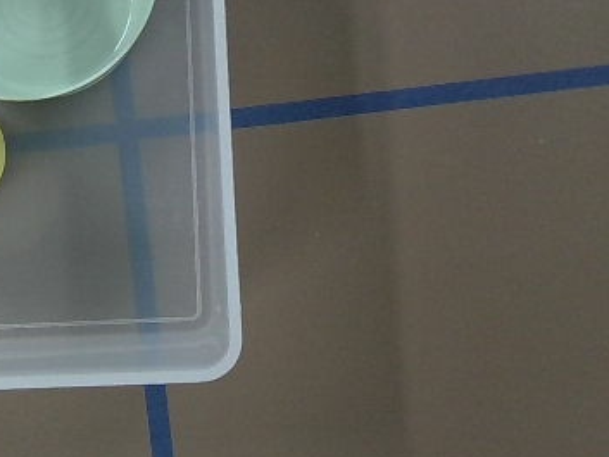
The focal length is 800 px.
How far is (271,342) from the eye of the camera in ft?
1.264

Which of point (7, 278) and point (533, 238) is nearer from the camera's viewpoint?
point (7, 278)

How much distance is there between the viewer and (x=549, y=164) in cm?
40.5

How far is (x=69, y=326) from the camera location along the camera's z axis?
0.375 meters

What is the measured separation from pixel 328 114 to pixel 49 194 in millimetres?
141

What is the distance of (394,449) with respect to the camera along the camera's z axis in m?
0.389

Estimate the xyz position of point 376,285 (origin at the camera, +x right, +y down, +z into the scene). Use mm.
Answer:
(34, 27, 392)

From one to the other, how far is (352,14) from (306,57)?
3.2 cm

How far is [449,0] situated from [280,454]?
23.6 centimetres

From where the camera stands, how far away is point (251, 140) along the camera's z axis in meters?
0.389

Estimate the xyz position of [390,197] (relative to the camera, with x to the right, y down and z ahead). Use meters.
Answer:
(0.041, -0.015, 0.395)

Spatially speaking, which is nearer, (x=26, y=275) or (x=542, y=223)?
(x=26, y=275)

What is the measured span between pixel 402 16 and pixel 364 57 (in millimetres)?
28

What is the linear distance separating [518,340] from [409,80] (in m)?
0.136

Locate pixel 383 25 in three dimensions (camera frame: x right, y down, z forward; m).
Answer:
(0.039, -0.100, 0.399)

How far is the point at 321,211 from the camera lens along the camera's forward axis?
15.40 inches

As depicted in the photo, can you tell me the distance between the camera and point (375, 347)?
39.1 centimetres

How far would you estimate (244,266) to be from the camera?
0.386 meters

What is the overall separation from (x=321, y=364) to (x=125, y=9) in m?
0.197

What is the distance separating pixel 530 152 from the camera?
0.404m
